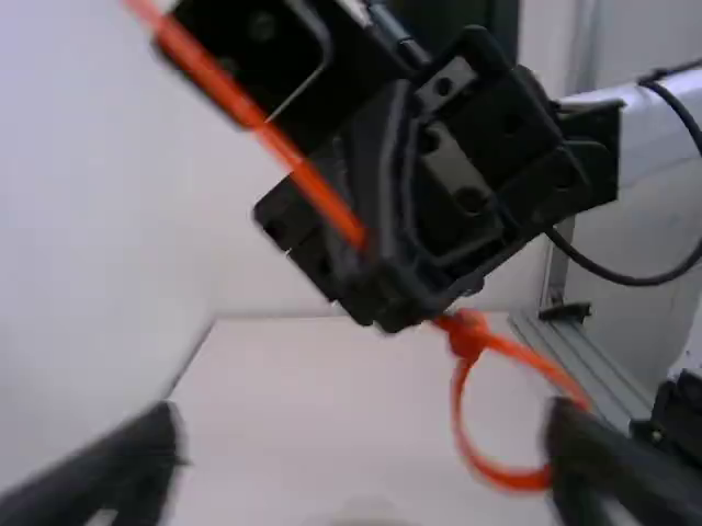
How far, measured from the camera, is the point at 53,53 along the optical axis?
53.8 centimetres

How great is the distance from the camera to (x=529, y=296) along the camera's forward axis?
101.6 centimetres

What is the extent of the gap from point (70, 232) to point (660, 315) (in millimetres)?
1213

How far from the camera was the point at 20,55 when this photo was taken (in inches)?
19.19

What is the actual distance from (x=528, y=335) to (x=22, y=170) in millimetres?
867

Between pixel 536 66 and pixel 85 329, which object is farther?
pixel 536 66

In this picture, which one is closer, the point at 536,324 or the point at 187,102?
the point at 187,102

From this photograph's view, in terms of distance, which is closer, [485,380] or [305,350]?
[485,380]

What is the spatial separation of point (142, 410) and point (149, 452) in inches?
28.11

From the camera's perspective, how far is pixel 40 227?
503 mm

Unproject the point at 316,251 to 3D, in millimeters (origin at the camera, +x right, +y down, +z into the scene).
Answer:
(-16, -6, 158)

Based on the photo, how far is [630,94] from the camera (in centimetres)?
26.1

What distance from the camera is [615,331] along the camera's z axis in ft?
3.413

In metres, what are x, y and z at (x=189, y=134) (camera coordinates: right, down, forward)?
(-0.347, -0.270, 0.863)

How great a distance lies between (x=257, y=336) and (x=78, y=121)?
534 mm

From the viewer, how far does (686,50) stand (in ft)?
2.608

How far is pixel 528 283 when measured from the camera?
1004 mm

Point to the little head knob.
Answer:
(466, 330)
